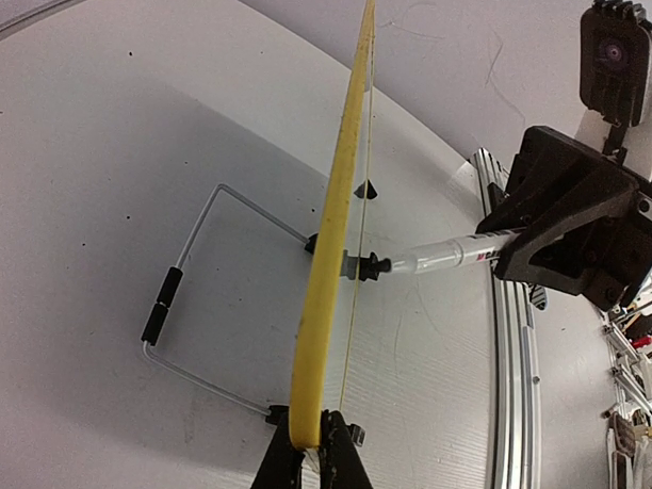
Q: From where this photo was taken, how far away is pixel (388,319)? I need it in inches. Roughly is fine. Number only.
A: 14
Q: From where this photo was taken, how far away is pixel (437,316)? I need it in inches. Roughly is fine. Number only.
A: 15
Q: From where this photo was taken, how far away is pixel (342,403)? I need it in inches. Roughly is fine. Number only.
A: 11
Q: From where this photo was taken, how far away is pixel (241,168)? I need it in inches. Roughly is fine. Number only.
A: 13
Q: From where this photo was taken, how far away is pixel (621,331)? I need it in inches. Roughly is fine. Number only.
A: 30
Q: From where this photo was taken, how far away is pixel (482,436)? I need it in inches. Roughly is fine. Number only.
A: 13
